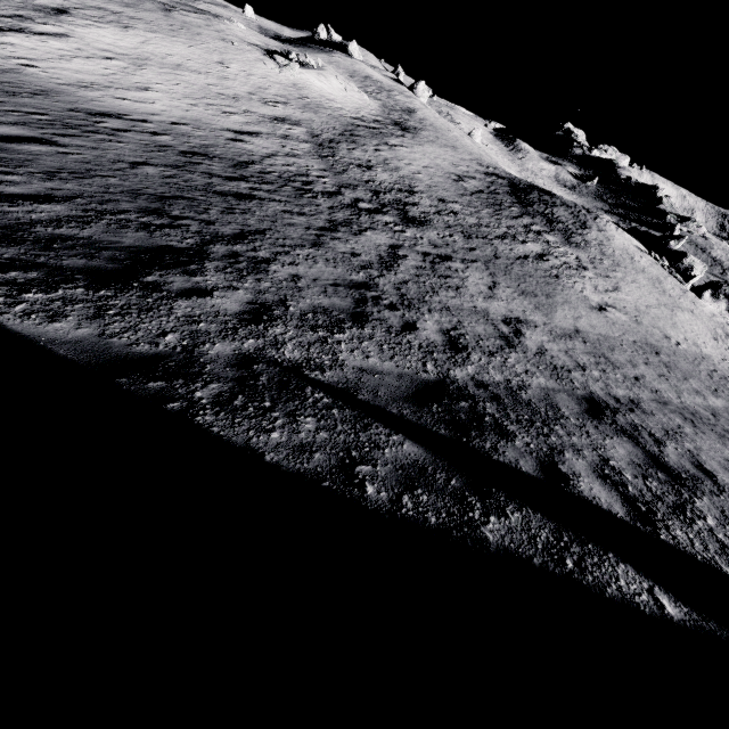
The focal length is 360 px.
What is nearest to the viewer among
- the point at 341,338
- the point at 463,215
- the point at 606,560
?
the point at 606,560

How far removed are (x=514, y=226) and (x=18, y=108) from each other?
23661mm

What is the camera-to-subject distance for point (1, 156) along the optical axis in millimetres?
8875

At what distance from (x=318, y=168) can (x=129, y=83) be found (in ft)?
37.0

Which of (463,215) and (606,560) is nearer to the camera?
(606,560)

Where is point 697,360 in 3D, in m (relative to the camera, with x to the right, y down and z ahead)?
(13.48, -0.16, 14.75)

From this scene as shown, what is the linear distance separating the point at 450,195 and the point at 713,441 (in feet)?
67.6

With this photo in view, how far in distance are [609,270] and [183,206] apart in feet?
74.6

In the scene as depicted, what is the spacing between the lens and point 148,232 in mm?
7660

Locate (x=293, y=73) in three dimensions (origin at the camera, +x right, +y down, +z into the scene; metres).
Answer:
(-6.32, -25.85, 32.38)

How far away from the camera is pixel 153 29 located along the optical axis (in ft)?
88.8

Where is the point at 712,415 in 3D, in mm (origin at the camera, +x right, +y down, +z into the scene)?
(9472, 1380, 9922)

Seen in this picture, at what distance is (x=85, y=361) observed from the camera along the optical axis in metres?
3.82

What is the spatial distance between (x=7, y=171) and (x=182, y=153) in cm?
741

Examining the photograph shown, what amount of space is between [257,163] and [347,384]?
15.5m

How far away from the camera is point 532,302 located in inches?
519

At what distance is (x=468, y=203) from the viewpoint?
938 inches

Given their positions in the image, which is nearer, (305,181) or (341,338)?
(341,338)

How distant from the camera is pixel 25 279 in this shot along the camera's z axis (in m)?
4.84

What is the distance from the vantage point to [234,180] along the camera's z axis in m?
13.5

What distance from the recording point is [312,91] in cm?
3259

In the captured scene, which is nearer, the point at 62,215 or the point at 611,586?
the point at 611,586

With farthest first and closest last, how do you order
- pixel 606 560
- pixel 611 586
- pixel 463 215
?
pixel 463 215, pixel 606 560, pixel 611 586
